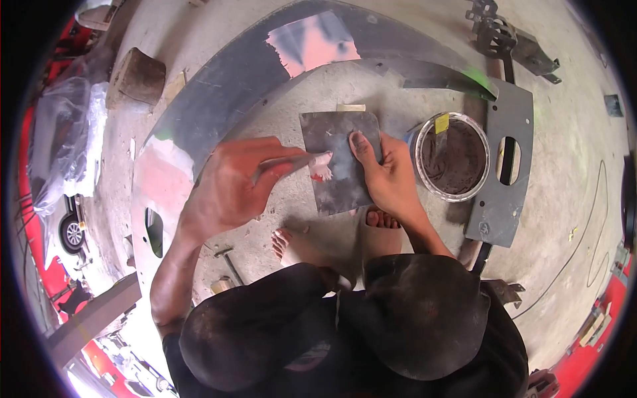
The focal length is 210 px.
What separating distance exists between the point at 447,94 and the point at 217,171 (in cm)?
59.4

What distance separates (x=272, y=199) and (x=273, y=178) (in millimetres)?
411

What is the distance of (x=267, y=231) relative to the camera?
2.102 ft

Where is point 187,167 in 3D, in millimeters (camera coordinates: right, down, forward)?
(-258, -66, 319)

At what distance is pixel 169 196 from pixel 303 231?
0.386 meters

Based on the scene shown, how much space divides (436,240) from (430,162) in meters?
0.316

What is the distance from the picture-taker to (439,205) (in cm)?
52.8

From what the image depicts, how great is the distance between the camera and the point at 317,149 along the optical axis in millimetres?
259

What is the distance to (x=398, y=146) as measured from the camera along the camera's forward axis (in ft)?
0.716

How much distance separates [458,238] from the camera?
0.527m

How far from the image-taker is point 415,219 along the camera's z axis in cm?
23.2

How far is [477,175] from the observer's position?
33.7 cm

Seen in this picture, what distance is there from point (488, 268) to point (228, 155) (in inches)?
32.25

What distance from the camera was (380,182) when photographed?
8.66 inches

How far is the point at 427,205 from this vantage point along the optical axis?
0.527 meters

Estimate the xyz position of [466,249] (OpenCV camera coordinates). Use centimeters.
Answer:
(46.1, 15.0, 53.6)

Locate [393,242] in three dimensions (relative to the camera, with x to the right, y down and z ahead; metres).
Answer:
(0.181, 0.103, 0.505)

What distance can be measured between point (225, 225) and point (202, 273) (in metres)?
0.811
